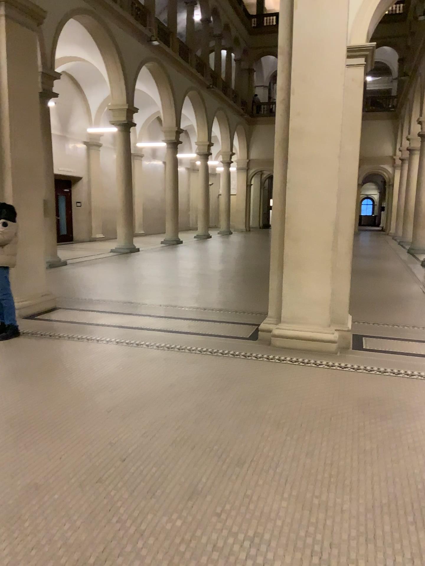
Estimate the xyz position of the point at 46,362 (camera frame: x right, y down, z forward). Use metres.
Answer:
(-1.61, 0.84, 4.60)

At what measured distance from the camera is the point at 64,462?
2840mm

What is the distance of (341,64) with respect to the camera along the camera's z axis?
470 centimetres

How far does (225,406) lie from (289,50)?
3589 mm

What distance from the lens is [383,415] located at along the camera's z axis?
11.6 ft

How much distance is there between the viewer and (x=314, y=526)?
231cm

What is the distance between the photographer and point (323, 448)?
3.04m

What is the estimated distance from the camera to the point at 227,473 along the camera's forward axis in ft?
9.02

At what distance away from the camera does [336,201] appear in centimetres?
497

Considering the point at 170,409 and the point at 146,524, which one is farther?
the point at 170,409

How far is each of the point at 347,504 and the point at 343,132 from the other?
367 cm

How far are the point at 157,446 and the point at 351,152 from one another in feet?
11.8

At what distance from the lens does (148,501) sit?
97.2 inches

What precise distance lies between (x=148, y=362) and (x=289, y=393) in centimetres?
149

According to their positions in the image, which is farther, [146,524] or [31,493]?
[31,493]

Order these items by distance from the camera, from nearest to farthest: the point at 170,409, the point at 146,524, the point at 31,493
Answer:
the point at 146,524
the point at 31,493
the point at 170,409

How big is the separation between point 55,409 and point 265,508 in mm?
1865

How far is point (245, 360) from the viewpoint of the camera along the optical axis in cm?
480

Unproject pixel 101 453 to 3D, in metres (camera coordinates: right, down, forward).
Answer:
(-0.69, 1.11, 2.94)

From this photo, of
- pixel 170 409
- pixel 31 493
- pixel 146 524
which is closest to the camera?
pixel 146 524

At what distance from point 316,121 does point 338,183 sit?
2.23 feet

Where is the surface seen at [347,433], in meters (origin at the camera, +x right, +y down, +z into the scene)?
(0.94, 1.08, 3.25)
